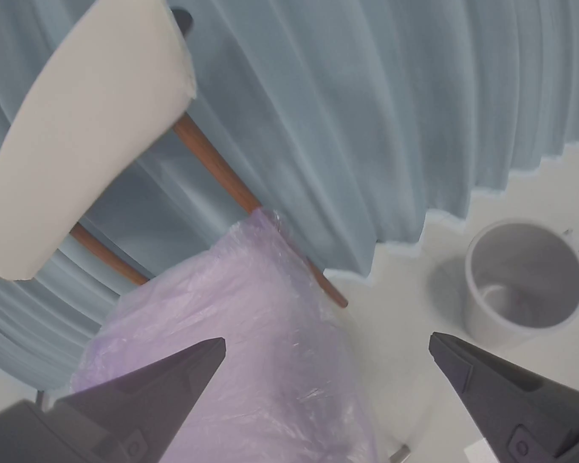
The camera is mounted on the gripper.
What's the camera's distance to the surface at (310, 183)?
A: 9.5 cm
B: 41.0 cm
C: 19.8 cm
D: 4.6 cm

B

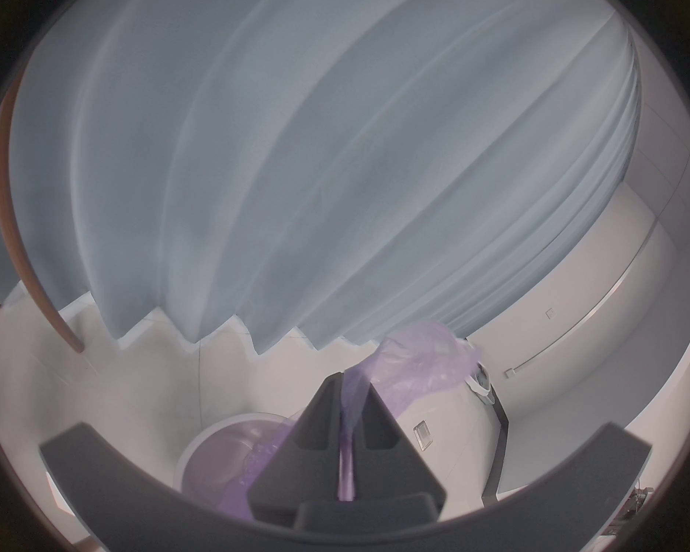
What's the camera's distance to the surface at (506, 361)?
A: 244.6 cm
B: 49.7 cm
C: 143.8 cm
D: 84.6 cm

C

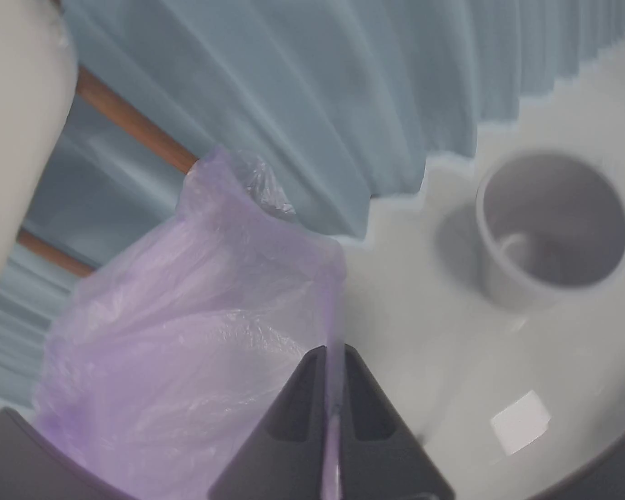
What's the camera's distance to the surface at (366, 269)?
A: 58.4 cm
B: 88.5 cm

A

